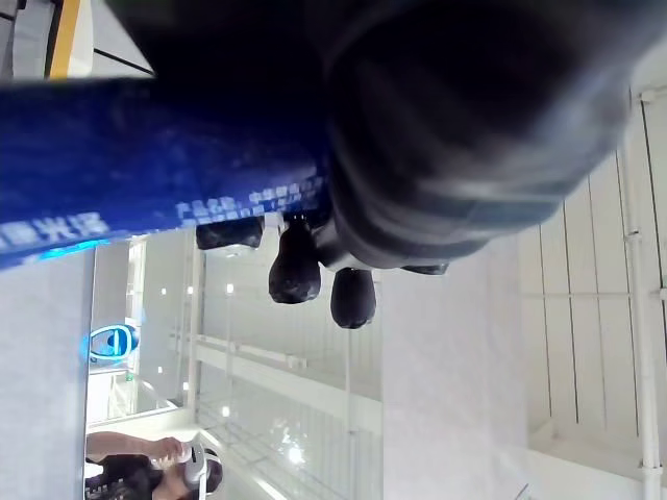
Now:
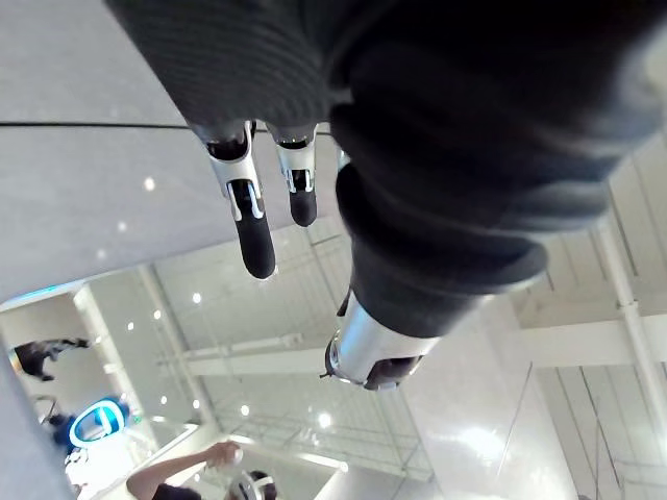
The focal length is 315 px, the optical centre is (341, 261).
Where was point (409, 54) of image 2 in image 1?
on the gripper
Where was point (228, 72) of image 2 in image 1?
moved
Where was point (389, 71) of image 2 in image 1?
on the gripper
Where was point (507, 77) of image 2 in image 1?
on the gripper
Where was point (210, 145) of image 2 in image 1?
on the gripper
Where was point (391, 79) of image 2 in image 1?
on the gripper
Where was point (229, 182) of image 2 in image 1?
moved
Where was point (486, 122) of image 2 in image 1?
on the gripper
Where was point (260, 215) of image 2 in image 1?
moved
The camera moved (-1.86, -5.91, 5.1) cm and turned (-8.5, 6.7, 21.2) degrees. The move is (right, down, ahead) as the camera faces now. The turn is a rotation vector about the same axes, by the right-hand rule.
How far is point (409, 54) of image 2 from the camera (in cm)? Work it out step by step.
In image 1: it moves with the camera, so can't triangulate
Estimated depth ≈ 5.8 cm
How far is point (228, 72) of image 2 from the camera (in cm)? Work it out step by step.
In image 1: it moved, so can't triangulate
Estimated depth ≈ 7.3 cm
